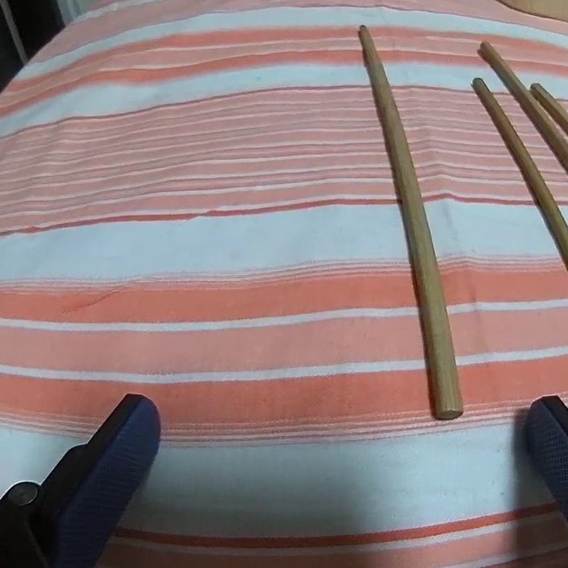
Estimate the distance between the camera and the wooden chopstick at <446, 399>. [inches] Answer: Looks like 4.3 inches.
